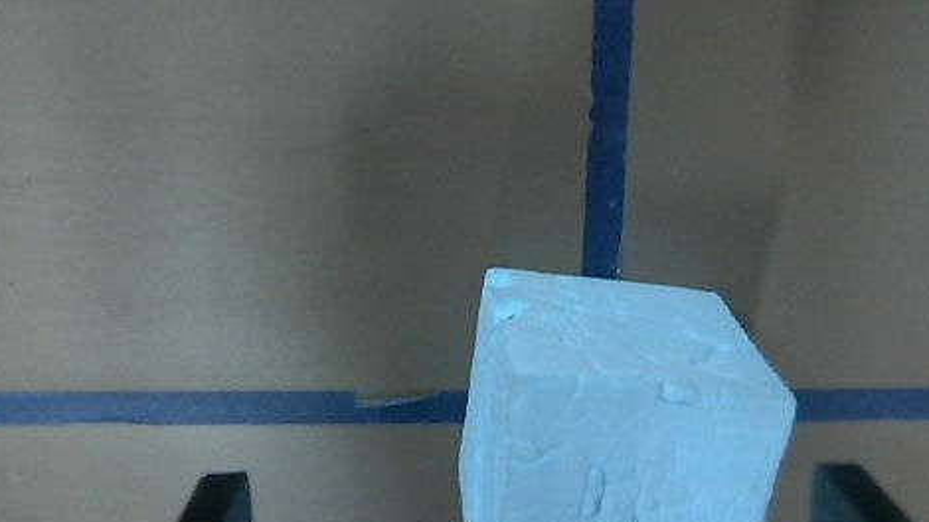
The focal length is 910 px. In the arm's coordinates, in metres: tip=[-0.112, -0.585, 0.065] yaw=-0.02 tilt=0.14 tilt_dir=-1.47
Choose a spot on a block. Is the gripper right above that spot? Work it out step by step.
Block: at (627, 432)
Going straight down, the gripper lands at: (516, 437)
Error right in the image ≈ 0.022 m
Error up in the image ≈ 0.000 m
Image right, in the arm's axes = (cos(yaw), sin(yaw)) = (cos(-0.02), sin(-0.02)) = (1.000, -0.020)
Image up, in the arm's axes = (-sin(yaw), cos(yaw)) = (0.020, 1.000)
Move = error right * image right + error up * image up = 0.022 * (1.000, -0.020) + 0.000 * (0.020, 1.000) = (0.022, 0.000) m
Target = tip + move = (-0.112, -0.585) + (0.022, 0.000) = (-0.090, -0.585) m
Distance to move = sqrt(0.022^2 + 0.000^2) = 0.022 m
Lined up (within 0.02 m)? 0.022 >= 0.02, so no
